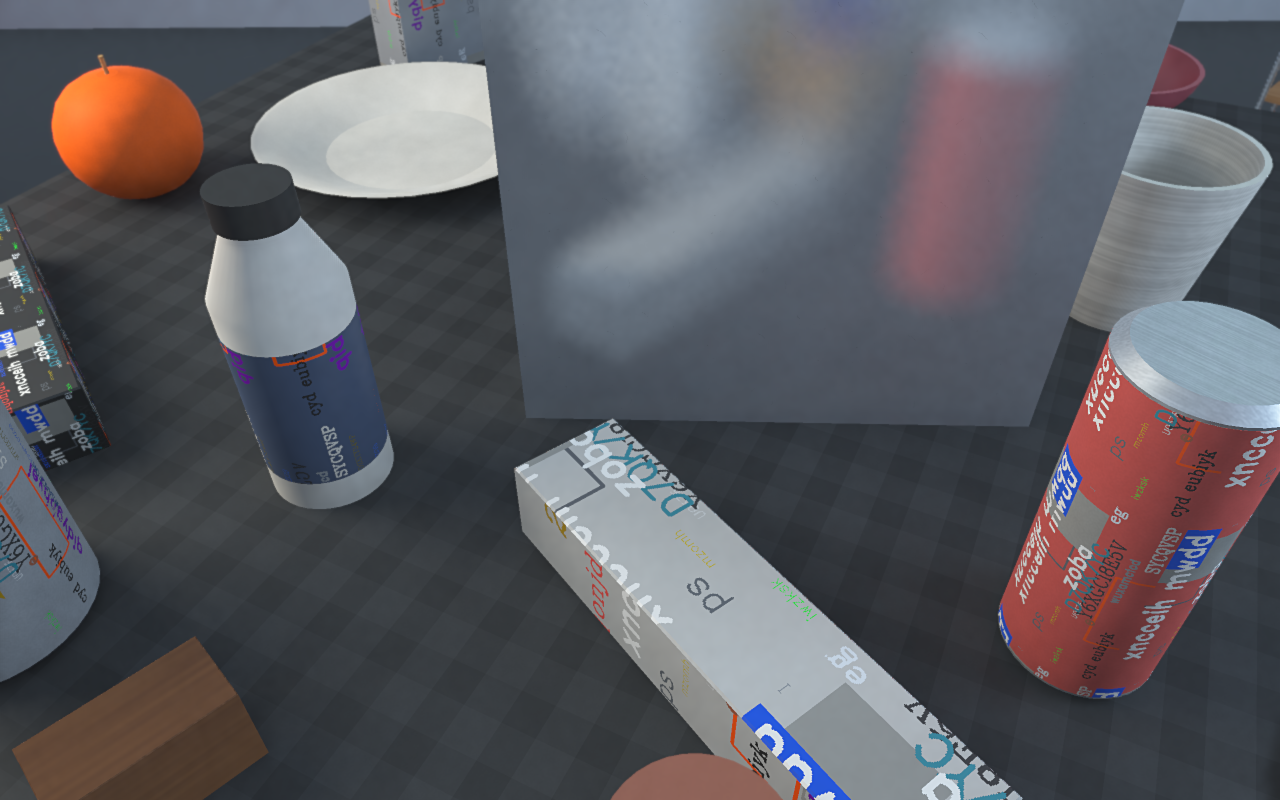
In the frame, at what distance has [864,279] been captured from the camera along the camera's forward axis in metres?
0.378

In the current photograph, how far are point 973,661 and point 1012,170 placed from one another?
0.582ft

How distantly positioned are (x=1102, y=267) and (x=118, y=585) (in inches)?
17.89

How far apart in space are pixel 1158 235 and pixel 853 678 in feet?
0.900

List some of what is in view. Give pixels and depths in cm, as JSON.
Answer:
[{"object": "cup", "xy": [1165, 218], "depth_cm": 42.5}, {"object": "plate", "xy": [384, 131], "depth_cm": 64.3}]

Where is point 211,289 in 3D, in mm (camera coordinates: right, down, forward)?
(-151, -39, 335)

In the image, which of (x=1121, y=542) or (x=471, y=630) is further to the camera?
(x=471, y=630)

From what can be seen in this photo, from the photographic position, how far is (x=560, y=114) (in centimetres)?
33.6

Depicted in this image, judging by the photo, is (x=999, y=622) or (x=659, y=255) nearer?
(x=999, y=622)

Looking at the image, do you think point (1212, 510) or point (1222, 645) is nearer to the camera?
point (1212, 510)

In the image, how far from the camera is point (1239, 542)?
0.377 m

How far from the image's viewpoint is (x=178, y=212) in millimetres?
572

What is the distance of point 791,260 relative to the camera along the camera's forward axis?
373mm

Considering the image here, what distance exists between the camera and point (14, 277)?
0.459 meters

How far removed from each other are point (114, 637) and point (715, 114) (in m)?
0.288

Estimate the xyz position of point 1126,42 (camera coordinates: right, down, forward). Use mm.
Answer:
(161, -118, 313)

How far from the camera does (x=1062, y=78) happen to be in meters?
0.322

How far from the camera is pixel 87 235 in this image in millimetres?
553
